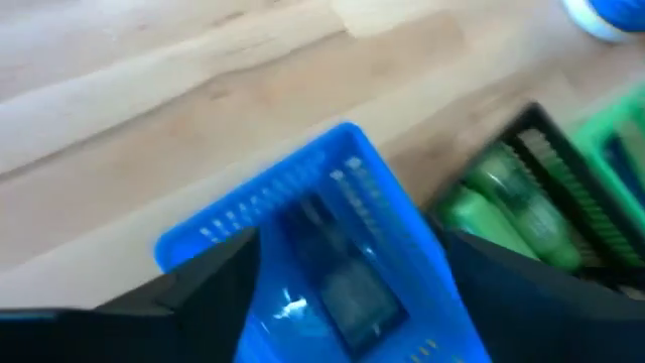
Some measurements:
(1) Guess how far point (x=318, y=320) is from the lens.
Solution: roughly 21.3 centimeters
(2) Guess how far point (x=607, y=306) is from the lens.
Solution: roughly 5.9 centimeters
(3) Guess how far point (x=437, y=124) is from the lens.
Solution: roughly 28.5 centimeters
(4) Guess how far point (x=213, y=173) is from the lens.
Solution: roughly 22.3 centimeters
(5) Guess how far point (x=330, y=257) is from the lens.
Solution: roughly 22.0 centimeters
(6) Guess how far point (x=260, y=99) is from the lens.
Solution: roughly 24.6 centimeters
